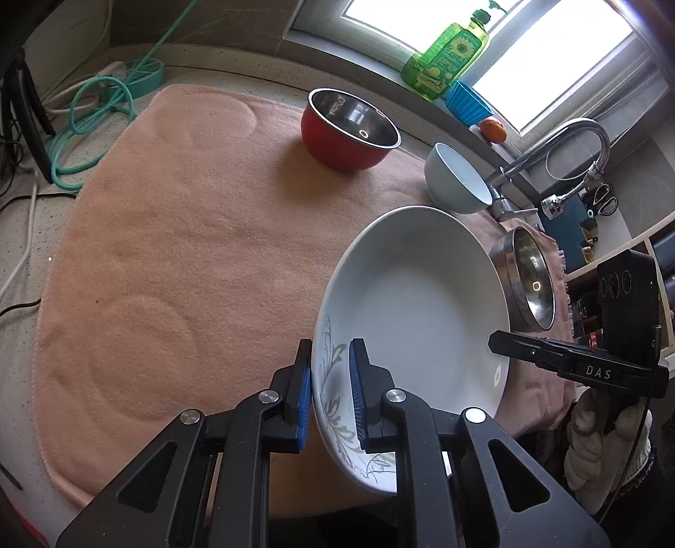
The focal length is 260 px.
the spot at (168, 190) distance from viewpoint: 18cm.
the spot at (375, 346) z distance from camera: 15cm.
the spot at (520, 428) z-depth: 27cm.
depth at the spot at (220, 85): 30cm.
